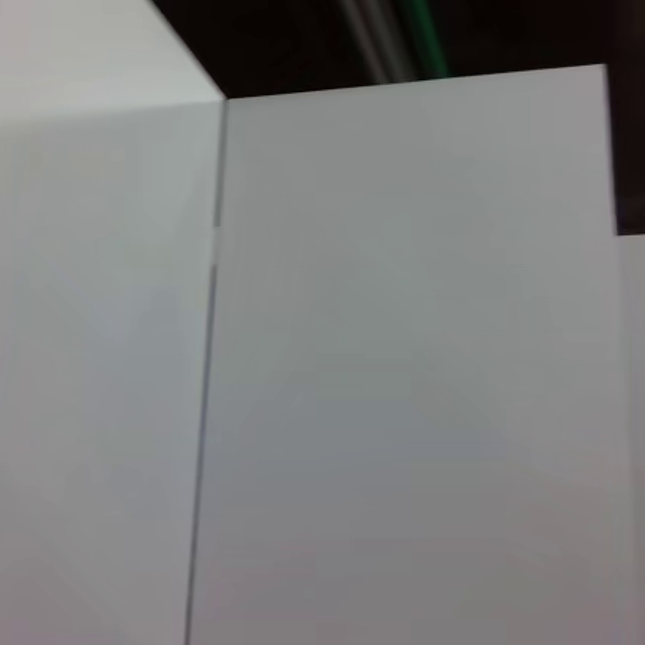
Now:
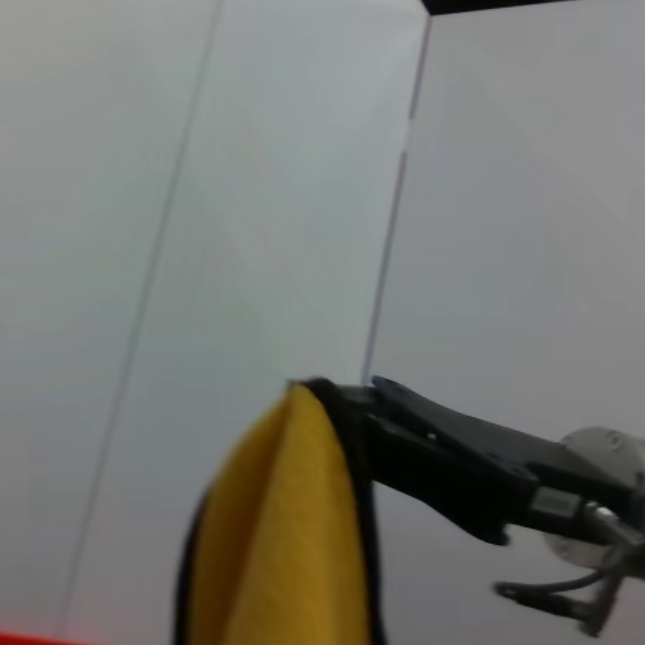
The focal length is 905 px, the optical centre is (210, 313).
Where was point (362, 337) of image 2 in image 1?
[190, 504]
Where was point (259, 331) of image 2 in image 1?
[69, 575]
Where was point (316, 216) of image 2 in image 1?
[124, 393]
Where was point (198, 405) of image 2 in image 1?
out of view
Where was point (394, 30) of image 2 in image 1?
[188, 130]
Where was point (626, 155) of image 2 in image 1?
[454, 270]
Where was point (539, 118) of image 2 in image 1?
[358, 225]
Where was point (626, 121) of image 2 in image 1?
[450, 229]
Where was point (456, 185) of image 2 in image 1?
[276, 308]
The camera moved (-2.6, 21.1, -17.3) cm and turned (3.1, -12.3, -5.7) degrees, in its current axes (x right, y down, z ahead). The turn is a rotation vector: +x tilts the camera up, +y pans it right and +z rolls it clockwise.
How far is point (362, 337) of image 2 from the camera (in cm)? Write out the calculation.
Same point in image 1: (190, 504)
Lens distortion: small
Without the rotation = (190, 504) rotated by (-3.1, 12.3, 5.7) degrees = (365, 566)
Disparity in y = 566 − 337 = 229 px
Pixels from centre = 566 − 313 = 253 px
Depth = (focal length × move down − pixels from centre × move ahead) / disparity = (905 × 21.1 − 253 × (-17.3)) / 229 = (19095.5 − (-4376.9)) / 229 = 23472.4 / 229 = 102.5 cm
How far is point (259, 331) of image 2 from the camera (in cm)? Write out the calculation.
Same point in image 1: (69, 575)
Lens distortion: small
Without the rotation = (69, 575) rotated by (-3.1, 12.3, 5.7) degrees = (236, 619)
Disparity in y = 619 − 331 = 288 px
Pixels from centre = 619 − 313 = 306 px
Depth = (focal length × move down − pixels from centre × move ahead) / disparity = (905 × 21.1 − 306 × (-17.3)) / 288 = (19095.5 − (-5293.8)) / 288 = 24389.3 / 288 = 84.7 cm
